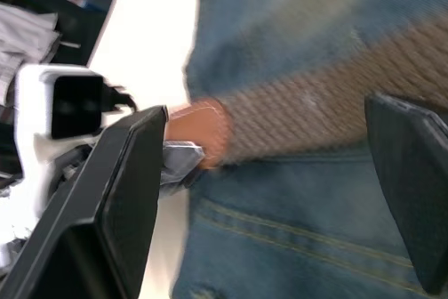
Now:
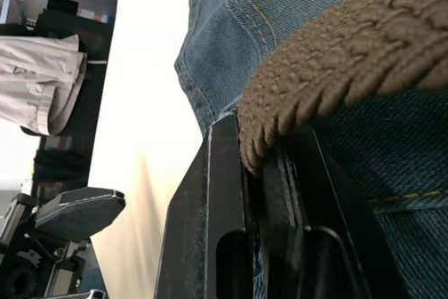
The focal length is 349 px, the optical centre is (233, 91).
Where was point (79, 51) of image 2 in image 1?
[55, 30]
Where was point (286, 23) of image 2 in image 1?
[268, 56]
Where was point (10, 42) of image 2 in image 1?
out of view
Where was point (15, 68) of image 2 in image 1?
out of view
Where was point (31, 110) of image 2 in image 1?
out of view
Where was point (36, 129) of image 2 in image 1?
out of view
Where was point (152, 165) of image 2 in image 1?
hidden
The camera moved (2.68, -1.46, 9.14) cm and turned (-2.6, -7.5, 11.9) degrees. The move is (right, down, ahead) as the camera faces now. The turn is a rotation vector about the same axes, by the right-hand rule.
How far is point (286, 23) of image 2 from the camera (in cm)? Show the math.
Match in image 1: (268, 56)
Lens distortion: small
Corrected for the turn = (268, 56) rotated by (2.6, 7.5, -11.9) degrees = (305, 28)
Disparity in x = 305 - 286 = 19 px
Pixels from centre = 305 - 233 = 72 px
Depth = (focal length * move right - pixels from centre * move ahead) / disparity = (349 * 2.68 - 72 * 9.14) / 19 = (935.32 - 658.08) / 19 = 277.24 / 19 = 14.6 cm
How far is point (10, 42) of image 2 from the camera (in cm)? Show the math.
Match in image 1: out of view, so can't triangulate
Depth: about 117.9 cm
